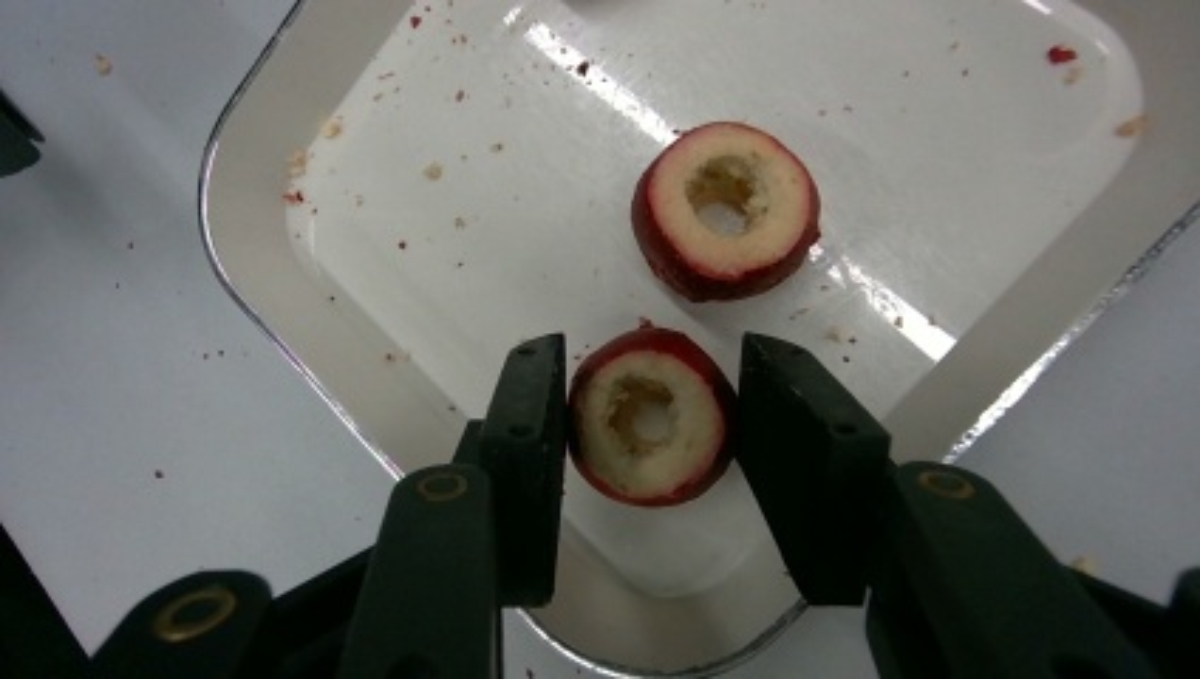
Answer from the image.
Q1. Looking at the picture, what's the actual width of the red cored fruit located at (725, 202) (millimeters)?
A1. That'd be about 29mm.

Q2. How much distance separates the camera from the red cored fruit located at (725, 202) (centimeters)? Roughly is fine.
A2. Approximately 10cm.

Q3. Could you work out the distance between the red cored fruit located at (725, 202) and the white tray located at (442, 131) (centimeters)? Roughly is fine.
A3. Roughly 7cm in a straight line.

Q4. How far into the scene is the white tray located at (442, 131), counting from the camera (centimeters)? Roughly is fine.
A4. 14cm, roughly.

